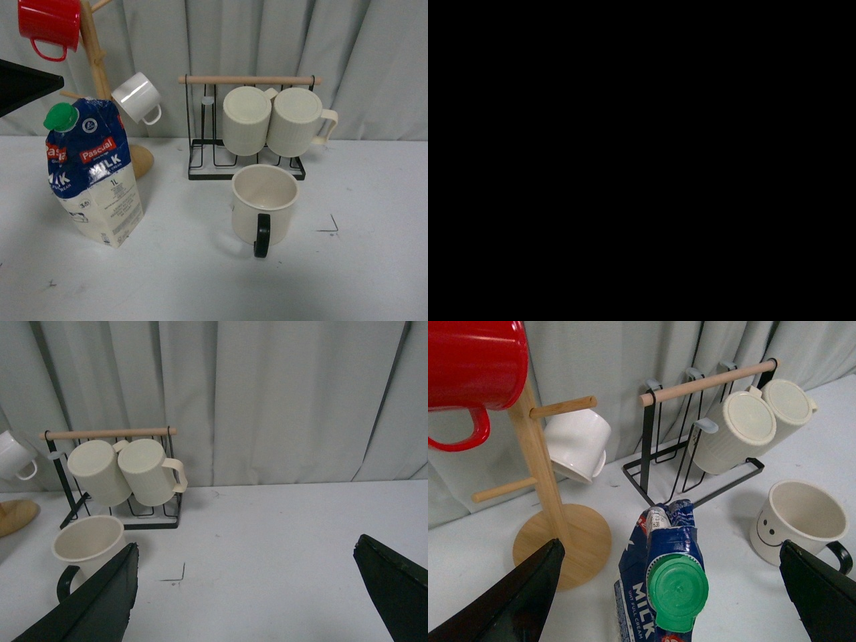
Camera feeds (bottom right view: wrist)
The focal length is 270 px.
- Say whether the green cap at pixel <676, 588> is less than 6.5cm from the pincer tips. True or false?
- true
